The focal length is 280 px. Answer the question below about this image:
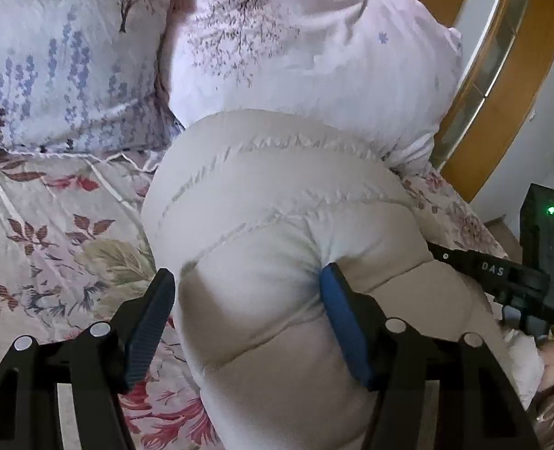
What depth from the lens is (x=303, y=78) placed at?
27.6 centimetres

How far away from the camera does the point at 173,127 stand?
283mm

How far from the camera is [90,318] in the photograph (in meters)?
0.150

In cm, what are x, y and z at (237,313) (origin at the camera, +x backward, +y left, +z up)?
(-11.3, 1.6, -3.7)

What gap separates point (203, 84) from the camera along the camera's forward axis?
0.821 ft

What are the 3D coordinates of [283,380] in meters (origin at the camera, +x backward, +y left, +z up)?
(-0.094, -0.004, -0.057)

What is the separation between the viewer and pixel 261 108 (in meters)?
0.276

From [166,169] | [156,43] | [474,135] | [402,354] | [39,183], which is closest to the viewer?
[402,354]

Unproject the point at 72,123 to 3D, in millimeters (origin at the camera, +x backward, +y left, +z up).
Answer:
(-203, 191, 93)

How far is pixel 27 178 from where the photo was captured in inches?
7.34

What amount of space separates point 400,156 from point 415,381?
1.396ft

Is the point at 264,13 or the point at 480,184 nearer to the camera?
the point at 264,13

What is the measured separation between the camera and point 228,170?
0.460ft

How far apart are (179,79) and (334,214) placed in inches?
8.75

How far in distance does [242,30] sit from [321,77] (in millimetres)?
102

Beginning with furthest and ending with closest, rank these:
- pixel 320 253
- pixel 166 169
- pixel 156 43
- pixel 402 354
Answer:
pixel 156 43 > pixel 166 169 > pixel 320 253 > pixel 402 354

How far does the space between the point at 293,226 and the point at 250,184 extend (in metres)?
0.030

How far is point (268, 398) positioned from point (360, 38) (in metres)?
0.371

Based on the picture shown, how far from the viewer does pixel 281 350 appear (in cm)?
10.4

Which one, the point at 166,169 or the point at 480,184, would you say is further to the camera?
the point at 480,184

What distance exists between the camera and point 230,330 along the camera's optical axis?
11.0cm

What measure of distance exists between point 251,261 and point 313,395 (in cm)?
6.0

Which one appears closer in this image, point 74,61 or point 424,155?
point 74,61
